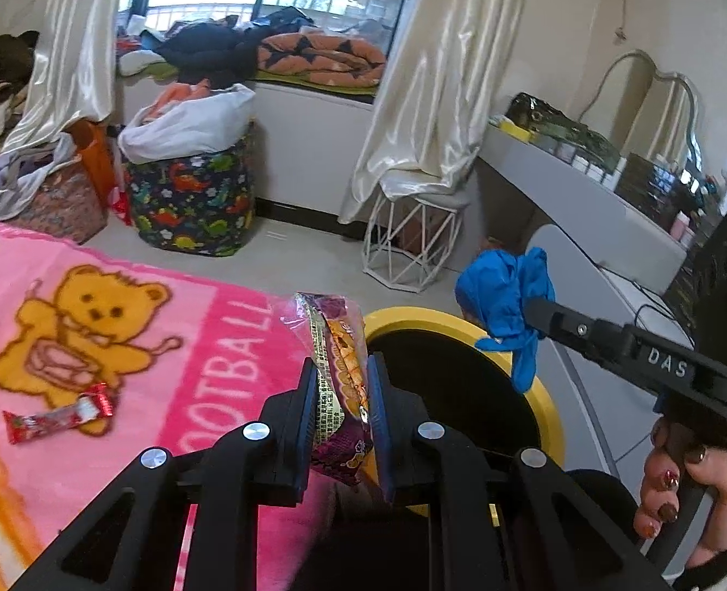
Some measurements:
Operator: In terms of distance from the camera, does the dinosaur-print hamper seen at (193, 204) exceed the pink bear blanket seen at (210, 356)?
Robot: Yes
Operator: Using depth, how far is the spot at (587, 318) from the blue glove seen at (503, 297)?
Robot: 0.052 meters
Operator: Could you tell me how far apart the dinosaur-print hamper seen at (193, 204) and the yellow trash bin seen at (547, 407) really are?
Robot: 1.126 meters
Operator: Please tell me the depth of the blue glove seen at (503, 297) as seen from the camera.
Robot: 0.181 meters
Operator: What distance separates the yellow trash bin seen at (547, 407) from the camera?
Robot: 0.339 meters
